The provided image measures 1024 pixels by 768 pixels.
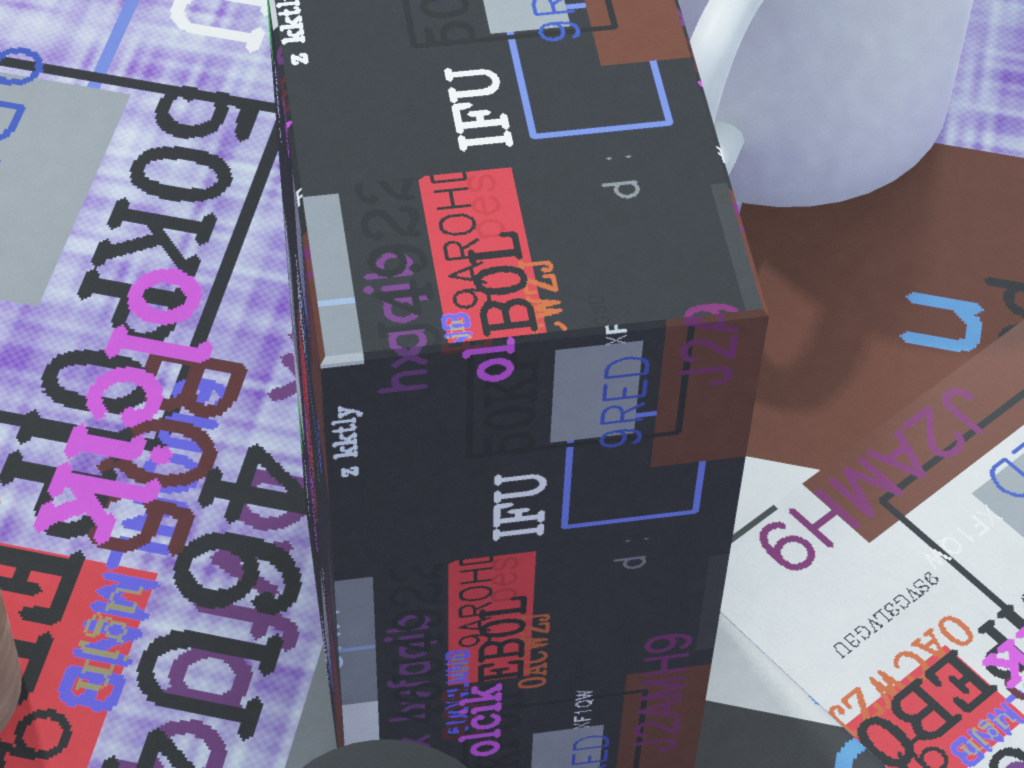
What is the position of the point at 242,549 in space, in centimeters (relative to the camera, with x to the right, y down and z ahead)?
(-5.6, 3.5, 51.2)

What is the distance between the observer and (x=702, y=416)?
0.37 metres

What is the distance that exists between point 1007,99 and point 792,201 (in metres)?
0.07

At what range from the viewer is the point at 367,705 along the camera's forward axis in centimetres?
42.1

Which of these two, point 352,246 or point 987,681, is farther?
point 987,681

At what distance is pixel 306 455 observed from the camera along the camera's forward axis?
0.47 m

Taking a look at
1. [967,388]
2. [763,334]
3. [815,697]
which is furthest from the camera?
[967,388]

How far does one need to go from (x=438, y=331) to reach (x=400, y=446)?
0.02 meters

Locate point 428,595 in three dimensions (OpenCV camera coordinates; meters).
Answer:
(-0.014, 0.034, 0.397)

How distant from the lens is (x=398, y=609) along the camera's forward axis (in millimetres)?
399

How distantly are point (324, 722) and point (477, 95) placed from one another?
15.9 centimetres

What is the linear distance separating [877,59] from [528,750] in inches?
7.34

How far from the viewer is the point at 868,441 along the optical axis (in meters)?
0.53

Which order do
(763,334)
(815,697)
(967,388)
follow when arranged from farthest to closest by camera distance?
(967,388) → (815,697) → (763,334)

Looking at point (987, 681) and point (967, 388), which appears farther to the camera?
point (967, 388)

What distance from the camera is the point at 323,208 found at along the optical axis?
1.190 feet

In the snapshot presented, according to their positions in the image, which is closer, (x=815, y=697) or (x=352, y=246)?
(x=352, y=246)

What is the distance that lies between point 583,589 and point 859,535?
0.13 m

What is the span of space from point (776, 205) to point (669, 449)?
0.21 meters

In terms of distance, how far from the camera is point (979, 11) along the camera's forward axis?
0.62 metres

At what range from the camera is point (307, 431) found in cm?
44.3

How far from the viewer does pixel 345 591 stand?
1.286 feet

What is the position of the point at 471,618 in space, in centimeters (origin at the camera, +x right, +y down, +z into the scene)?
(-0.7, 3.9, 40.4)
